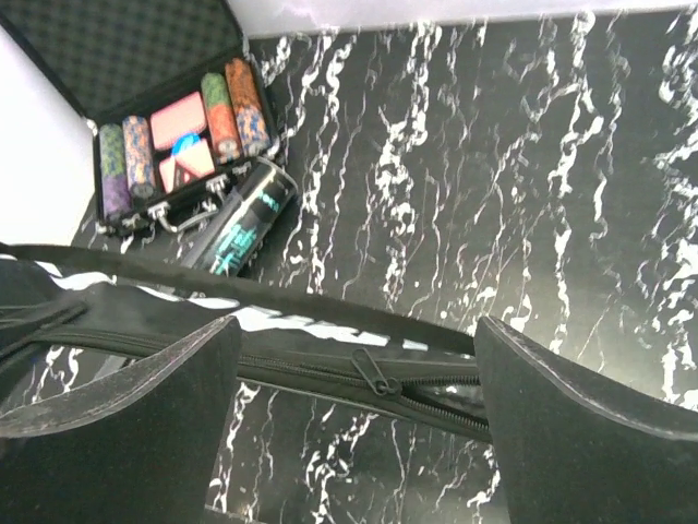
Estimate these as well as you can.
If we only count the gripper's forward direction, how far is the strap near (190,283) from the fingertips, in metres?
~0.116 metres
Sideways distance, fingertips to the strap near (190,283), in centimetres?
Left: 11.5 centimetres
